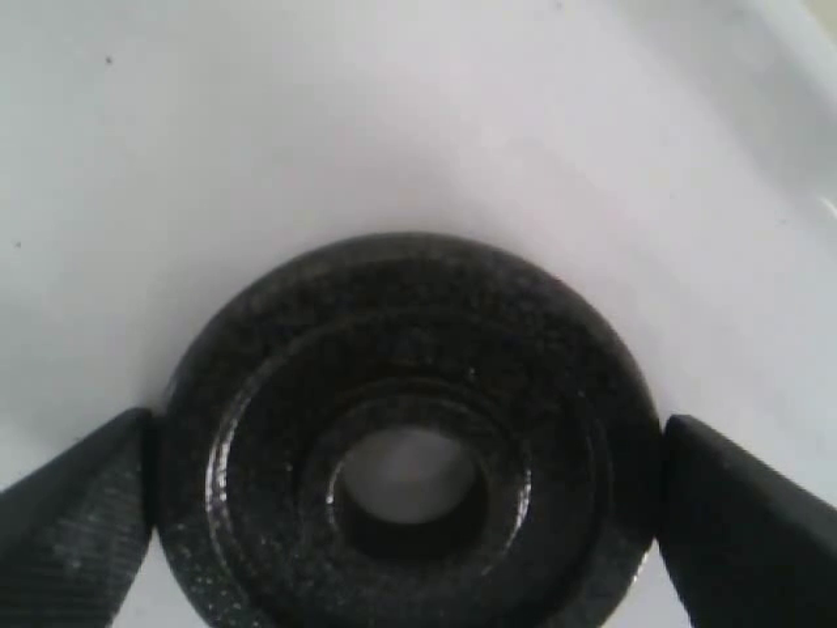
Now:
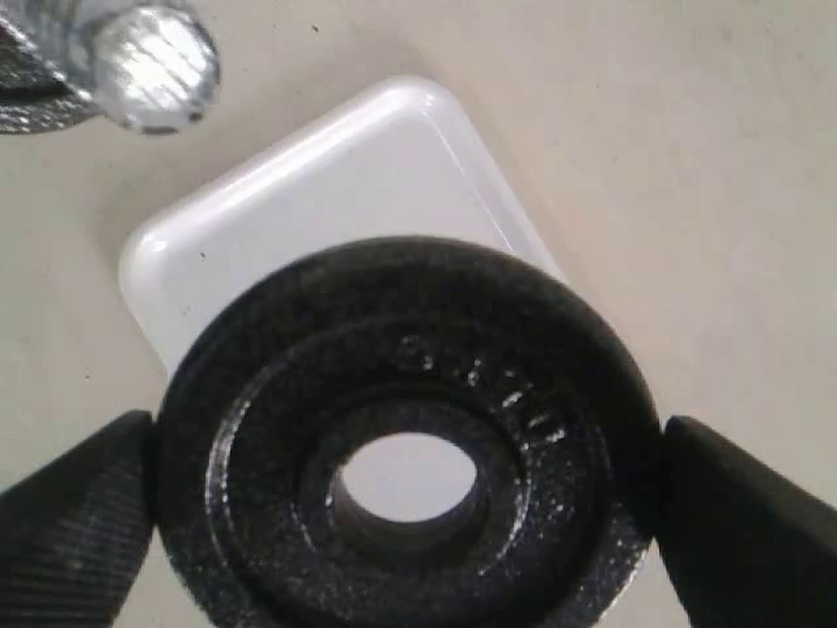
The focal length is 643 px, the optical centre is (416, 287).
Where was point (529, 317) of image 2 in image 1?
moved
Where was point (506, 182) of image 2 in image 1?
out of view
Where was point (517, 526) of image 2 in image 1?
moved
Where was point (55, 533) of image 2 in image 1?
on the gripper
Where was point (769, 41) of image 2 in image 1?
out of view
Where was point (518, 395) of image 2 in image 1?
moved
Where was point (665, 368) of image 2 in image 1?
out of view
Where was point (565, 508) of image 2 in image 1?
moved
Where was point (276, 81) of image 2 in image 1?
out of view
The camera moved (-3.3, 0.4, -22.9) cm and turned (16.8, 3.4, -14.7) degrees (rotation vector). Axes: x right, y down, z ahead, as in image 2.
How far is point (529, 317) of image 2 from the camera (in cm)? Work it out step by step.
Match in image 1: it moved, so can't triangulate
Depth by eye ≈ 9.0 cm
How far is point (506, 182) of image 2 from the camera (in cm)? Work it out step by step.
Match in image 1: out of view, so can't triangulate
Depth by eye ≈ 33.6 cm
